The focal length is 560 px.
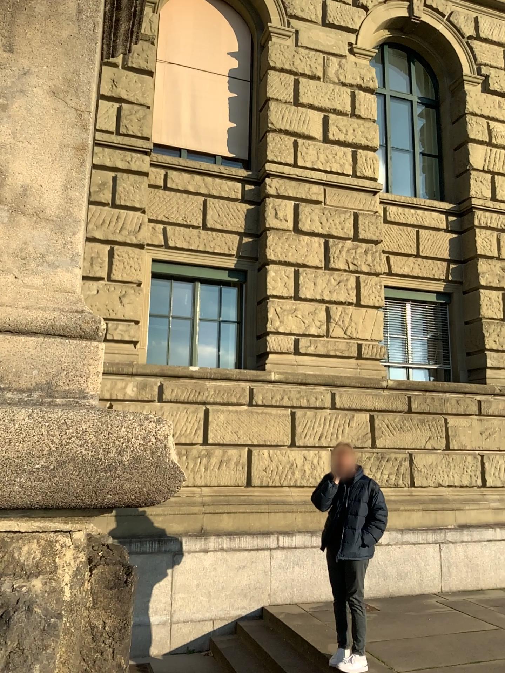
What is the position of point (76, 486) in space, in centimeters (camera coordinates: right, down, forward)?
(-25, 23, 81)

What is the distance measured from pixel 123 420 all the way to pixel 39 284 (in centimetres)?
35

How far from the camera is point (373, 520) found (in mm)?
4785

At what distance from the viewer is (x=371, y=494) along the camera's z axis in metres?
4.84

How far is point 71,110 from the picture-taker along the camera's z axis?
110cm

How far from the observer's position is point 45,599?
0.85 metres

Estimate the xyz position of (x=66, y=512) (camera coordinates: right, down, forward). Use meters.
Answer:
(-0.30, 0.30, 0.92)

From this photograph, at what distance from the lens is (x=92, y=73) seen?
1136 millimetres

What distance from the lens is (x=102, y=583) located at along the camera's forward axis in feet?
3.12

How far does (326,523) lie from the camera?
4.96 m

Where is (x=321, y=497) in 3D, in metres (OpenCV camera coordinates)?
(0.62, 1.49, 4.98)

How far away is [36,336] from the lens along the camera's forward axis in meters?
0.98

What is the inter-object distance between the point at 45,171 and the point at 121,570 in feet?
2.45

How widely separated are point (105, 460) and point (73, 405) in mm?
118

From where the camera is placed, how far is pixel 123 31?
1.50 metres
